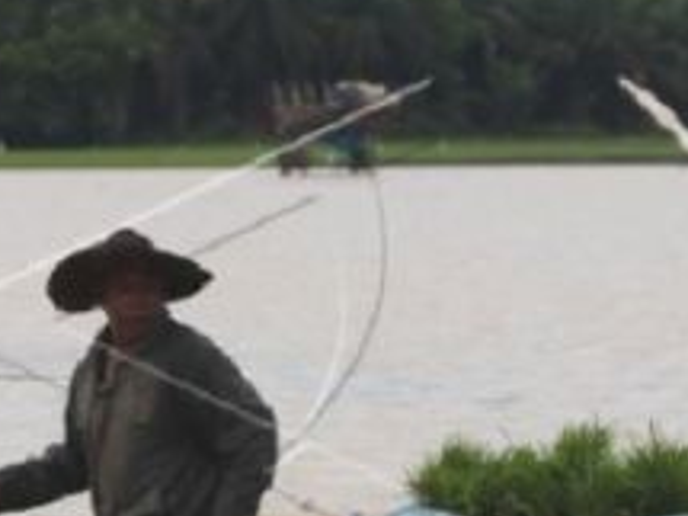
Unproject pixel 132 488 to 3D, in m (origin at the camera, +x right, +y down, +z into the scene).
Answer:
(-0.61, 0.67, 13.74)

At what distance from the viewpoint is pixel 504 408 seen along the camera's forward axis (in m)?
23.4

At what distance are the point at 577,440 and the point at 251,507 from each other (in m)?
1.28

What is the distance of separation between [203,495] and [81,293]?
0.82 metres

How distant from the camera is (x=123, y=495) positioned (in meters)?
13.8

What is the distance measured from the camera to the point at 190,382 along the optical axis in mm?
13169

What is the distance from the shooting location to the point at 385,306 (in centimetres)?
3650

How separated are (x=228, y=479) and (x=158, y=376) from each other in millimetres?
559

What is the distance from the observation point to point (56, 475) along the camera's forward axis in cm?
1367

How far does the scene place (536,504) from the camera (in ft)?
46.3

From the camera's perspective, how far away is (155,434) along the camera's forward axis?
13421mm

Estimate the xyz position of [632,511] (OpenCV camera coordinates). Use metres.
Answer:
(0.85, 0.74, 14.04)

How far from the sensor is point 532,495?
14145 millimetres

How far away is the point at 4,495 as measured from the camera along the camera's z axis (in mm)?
13567

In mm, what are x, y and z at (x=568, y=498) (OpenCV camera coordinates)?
(664, 711, 14117)
